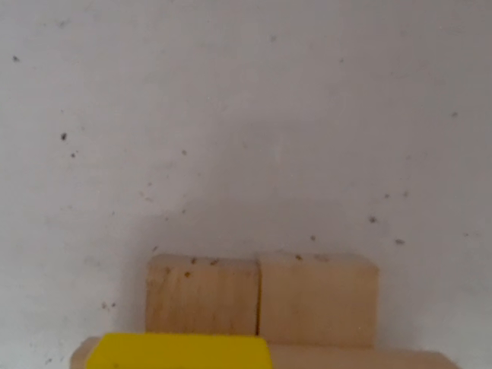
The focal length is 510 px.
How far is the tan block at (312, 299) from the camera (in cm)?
10.5
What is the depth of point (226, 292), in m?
0.110
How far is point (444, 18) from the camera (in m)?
0.111
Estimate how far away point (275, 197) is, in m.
0.120
